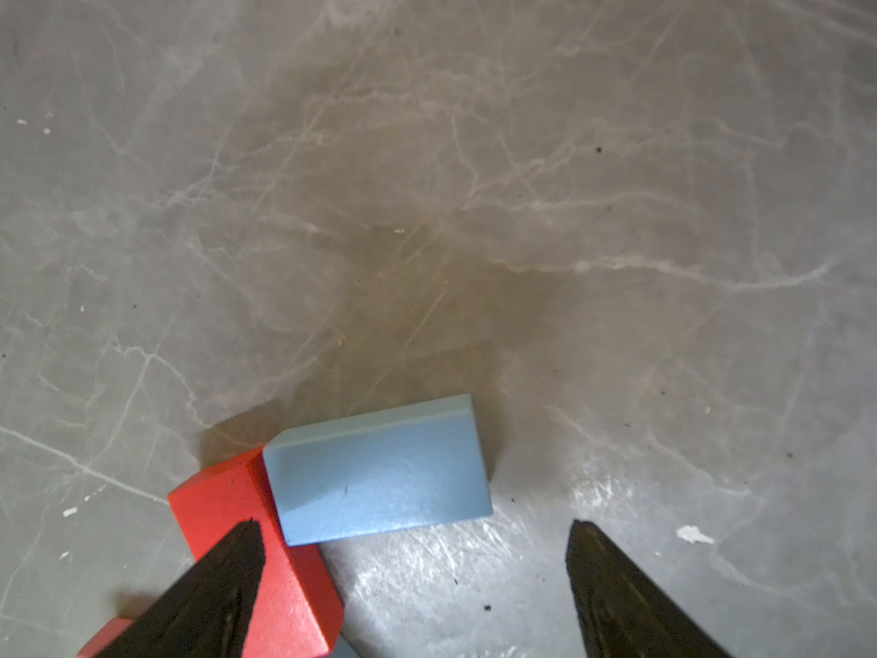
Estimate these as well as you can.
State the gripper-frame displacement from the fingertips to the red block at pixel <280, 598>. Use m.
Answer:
0.039 m left, then 0.028 m down, then 0.003 m forward.
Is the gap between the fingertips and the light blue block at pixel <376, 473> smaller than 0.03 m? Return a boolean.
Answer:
True
